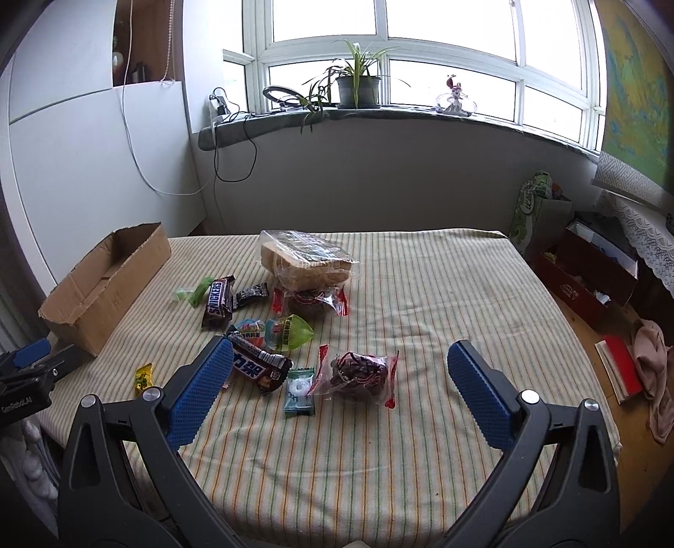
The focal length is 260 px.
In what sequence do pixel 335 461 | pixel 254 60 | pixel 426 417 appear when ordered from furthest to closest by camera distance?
pixel 254 60
pixel 426 417
pixel 335 461

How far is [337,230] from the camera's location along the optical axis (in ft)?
2.78

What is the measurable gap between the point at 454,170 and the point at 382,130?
0.838 feet

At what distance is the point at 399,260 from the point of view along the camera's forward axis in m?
0.36

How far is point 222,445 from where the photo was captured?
0.16m

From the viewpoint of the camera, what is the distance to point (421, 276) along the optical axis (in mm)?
335

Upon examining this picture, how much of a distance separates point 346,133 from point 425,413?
710 millimetres

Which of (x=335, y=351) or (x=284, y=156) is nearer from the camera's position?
(x=335, y=351)

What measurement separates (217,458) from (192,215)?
81.5 centimetres

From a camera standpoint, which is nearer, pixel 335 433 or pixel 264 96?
pixel 335 433

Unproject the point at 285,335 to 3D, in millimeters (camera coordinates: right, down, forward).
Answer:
(-51, 68, 245)

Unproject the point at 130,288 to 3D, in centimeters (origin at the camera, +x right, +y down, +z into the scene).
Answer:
(-31.1, 3.4, 29.5)

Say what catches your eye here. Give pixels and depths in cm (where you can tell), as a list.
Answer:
- red box (590, 278)
- potted plant (358, 84): 61.3 cm
- green mint (300, 392): 20.3 cm

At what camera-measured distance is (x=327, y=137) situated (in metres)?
0.69

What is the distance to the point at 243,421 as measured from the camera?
0.18 metres

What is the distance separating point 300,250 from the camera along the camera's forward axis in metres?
0.29

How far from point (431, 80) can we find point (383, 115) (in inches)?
35.19

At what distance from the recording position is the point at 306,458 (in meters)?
0.16
